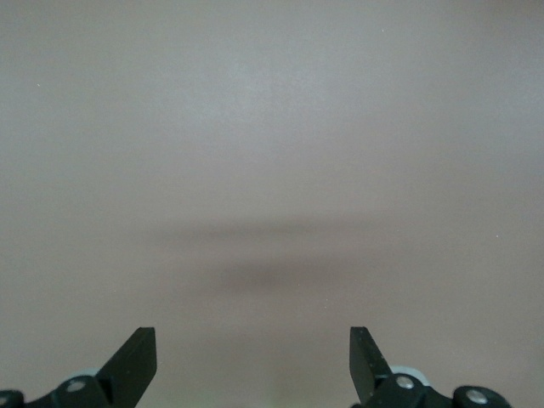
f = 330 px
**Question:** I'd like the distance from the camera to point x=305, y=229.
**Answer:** 0.594 m.

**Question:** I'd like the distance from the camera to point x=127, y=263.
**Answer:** 0.596 m.

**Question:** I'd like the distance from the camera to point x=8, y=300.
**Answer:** 0.601 m.

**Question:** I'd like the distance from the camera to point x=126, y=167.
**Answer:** 0.563 m.

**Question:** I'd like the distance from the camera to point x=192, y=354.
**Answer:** 0.633 m.

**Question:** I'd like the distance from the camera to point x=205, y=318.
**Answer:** 0.620 m.

